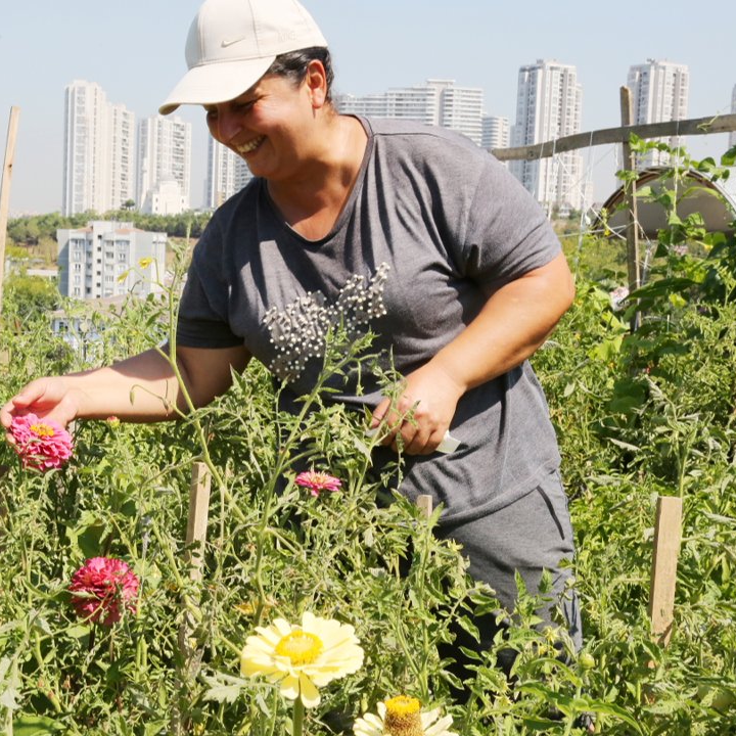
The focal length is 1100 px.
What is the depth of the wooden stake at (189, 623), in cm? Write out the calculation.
Edge pixels: (202, 461), (185, 729)
Actual size ≈ 33.7 cm
Size in pixels = √((202 - 185)² + (729 - 461)²) = 269 px
Distance from the camera = focal length · actual size / size in pixels = 1100 · 33.7 / 269 = 137.8 cm
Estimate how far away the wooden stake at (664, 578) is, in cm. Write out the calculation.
Edge pixels: (670, 496), (660, 642)
Actual size ≈ 17.0 cm
Size in pixels = √((670 - 660)² + (642 - 496)²) = 146 px
Distance from the camera = focal length · actual size / size in pixels = 1100 · 17.0 / 146 = 128.1 cm
